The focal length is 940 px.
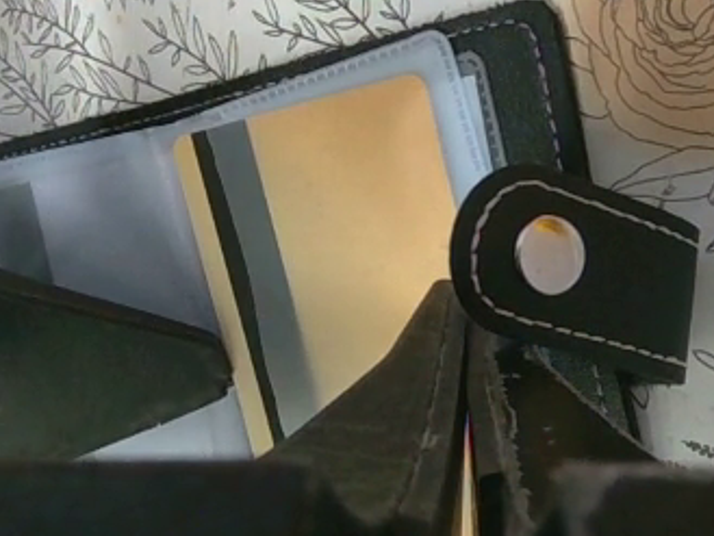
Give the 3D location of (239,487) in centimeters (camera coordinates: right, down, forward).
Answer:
(-0.4, 0.8, 3.5)

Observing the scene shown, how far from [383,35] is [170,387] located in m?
0.08

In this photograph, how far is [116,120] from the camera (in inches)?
7.88

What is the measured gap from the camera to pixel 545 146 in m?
0.14

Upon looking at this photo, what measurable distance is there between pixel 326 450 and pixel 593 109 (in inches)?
3.19

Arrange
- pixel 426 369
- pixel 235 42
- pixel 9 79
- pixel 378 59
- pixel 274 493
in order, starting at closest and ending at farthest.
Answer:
1. pixel 274 493
2. pixel 426 369
3. pixel 378 59
4. pixel 235 42
5. pixel 9 79

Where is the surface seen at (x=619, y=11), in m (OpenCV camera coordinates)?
(0.040, -0.039, 0.136)

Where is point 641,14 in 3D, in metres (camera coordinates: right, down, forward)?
(0.043, -0.038, 0.134)

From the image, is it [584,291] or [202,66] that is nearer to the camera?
[584,291]

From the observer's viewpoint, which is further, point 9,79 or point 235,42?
point 9,79

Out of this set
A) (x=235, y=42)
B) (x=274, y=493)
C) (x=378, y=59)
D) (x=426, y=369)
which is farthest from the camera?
(x=235, y=42)

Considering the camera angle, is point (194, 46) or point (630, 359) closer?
point (630, 359)

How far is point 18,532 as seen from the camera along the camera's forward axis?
0.04 m

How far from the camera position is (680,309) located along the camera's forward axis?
12.6cm

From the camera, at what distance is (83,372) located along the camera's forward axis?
18.0 centimetres

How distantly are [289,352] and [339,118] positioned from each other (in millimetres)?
44

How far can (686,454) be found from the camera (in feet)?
0.48

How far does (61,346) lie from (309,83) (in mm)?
65

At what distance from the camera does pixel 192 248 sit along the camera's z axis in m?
0.18

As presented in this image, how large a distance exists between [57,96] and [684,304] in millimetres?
144

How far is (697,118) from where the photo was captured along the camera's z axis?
13.3 centimetres

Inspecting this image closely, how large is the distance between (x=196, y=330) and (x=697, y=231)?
0.10m

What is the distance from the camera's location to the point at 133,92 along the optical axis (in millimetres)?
197
